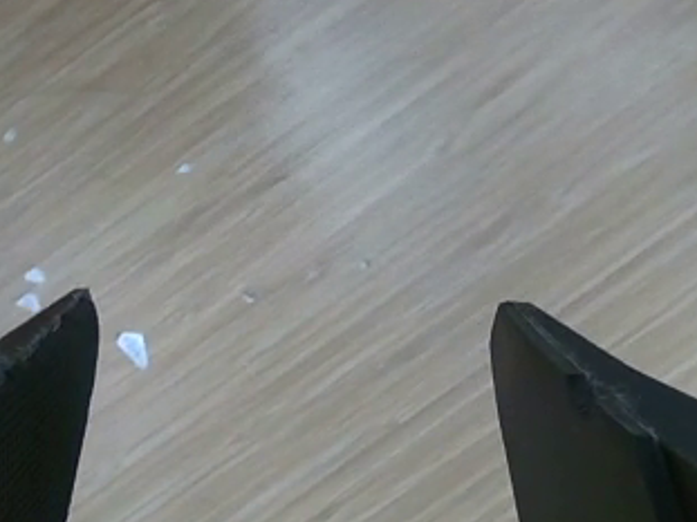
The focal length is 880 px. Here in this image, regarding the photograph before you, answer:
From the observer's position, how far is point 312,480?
36.5 cm

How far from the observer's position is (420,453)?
37.1cm

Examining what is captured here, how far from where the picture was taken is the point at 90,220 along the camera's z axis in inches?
12.16

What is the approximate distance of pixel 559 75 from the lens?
326 millimetres

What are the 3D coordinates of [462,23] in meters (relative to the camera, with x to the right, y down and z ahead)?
(0.041, -0.085, 0.311)

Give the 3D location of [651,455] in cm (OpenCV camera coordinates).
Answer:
(2.9, 1.8, 8.6)

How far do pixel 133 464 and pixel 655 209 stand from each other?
23.0 centimetres

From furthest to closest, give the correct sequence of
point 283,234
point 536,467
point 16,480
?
point 283,234, point 536,467, point 16,480

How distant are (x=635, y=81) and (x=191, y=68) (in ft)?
0.55

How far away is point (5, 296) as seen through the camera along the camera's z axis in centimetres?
31.2

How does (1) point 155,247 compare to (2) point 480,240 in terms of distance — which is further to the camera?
(2) point 480,240

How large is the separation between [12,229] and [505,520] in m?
0.24

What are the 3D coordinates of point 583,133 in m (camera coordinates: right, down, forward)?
(0.090, -0.049, 0.336)

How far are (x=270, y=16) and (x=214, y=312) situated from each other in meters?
0.11

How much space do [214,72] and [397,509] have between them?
0.652ft

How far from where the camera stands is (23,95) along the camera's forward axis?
0.29m

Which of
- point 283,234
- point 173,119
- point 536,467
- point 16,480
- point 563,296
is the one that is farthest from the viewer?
point 563,296

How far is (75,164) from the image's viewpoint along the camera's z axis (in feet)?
0.99

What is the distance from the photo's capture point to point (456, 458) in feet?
1.23

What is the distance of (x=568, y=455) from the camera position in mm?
111

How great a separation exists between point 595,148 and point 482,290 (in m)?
0.07

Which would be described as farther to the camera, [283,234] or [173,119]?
[283,234]

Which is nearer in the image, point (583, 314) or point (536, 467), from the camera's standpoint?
point (536, 467)
